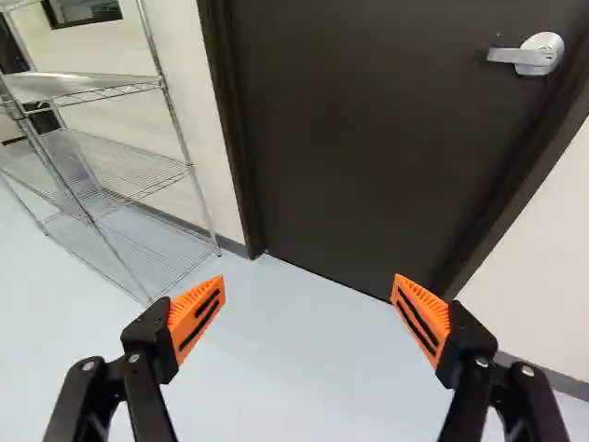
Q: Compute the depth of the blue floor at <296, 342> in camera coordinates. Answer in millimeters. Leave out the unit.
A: 900
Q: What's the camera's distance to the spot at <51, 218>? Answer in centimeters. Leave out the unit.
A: 156.1
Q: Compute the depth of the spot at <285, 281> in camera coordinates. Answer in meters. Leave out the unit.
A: 1.135
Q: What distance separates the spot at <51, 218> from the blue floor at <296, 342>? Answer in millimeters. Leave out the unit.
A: 1879
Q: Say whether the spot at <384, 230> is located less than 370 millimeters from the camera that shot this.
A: No.
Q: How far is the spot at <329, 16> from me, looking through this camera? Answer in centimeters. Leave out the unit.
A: 56.4
